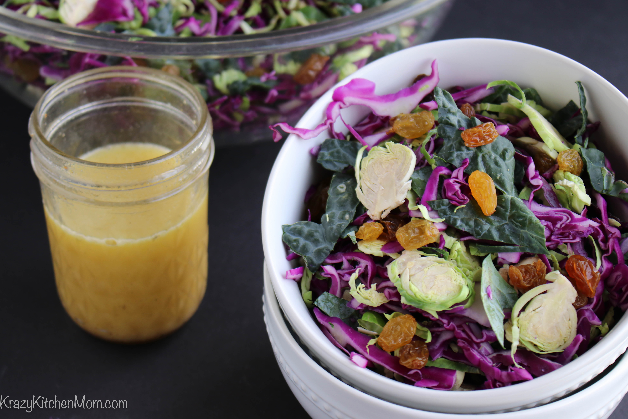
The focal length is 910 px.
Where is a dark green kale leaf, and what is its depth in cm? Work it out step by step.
Position in the image: (497, 223)
Opposite edges: (429, 205), (544, 235)
Apparent span = √((544 - 429)² + (235 - 205)²) = 119 px
True span ≈ 4.4 cm
Distance = focal length × true span / apparent span = 910 × 4.4 / 119 = 33.6 cm
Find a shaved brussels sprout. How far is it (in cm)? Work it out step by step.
Position in the image: (544, 317)
Opposite edges: (513, 358), (568, 279)
Apparent span = √((568 - 513)² + (358 - 279)²) = 96 px
True span ≈ 3.4 cm
Distance = focal length × true span / apparent span = 910 × 3.4 / 96 = 32.2 cm
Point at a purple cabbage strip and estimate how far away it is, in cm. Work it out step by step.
Position in the image: (365, 99)
Opposite edges: (271, 129), (437, 82)
Apparent span = √((437 - 271)² + (129 - 82)²) = 173 px
True span ≈ 7.1 cm
Distance = focal length × true span / apparent span = 910 × 7.1 / 173 = 37.3 cm
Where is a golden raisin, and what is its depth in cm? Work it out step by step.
Position in the image: (417, 233)
Opposite edges: (397, 238), (437, 229)
Apparent span = √((437 - 397)² + (238 - 229)²) = 41 px
True span ≈ 1.5 cm
Distance = focal length × true span / apparent span = 910 × 1.5 / 41 = 33.3 cm
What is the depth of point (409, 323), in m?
0.326
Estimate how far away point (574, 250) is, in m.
0.338
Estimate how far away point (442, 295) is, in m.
0.322
